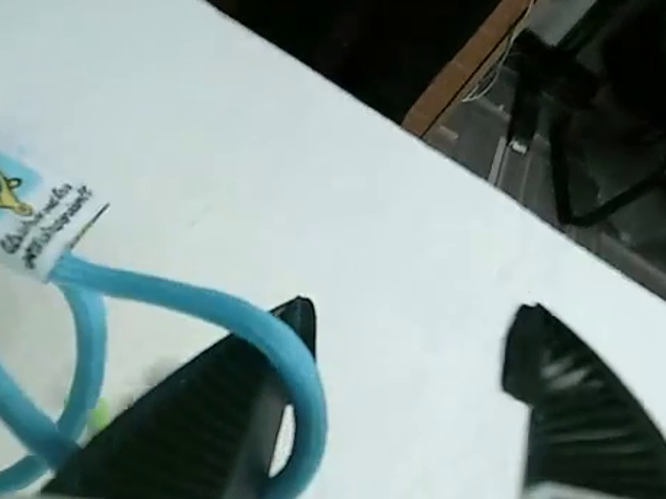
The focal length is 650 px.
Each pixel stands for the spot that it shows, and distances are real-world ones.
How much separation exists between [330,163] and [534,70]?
199.9 centimetres

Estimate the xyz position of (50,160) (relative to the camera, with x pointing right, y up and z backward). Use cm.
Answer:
(-13.2, 4.2, -31.1)

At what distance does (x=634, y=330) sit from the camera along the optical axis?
1.404 feet

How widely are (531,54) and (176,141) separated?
6.896ft

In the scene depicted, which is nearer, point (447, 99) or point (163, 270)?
point (163, 270)

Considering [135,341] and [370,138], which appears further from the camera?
[370,138]

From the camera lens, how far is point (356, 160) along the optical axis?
1.317ft

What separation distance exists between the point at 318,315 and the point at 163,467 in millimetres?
239

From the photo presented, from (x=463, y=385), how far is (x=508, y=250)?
11.1 cm

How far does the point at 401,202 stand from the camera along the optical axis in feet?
1.306

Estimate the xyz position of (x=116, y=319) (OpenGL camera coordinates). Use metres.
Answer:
(-0.092, -0.030, -0.285)

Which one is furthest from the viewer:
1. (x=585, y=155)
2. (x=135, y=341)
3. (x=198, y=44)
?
(x=585, y=155)

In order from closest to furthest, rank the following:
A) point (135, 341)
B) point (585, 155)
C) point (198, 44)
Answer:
point (135, 341), point (198, 44), point (585, 155)

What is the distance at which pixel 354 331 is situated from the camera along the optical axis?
13.13 inches

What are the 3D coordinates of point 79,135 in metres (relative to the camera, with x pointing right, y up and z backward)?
(-0.125, 0.056, -0.325)

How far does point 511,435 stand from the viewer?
0.340 meters

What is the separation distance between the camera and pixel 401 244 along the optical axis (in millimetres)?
379

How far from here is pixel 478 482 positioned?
318 mm

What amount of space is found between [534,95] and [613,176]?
0.366 meters

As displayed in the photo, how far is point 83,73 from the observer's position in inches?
13.64

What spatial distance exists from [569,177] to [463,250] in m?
1.646

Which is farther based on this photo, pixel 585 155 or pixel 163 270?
pixel 585 155

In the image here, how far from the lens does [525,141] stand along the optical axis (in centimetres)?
194.7
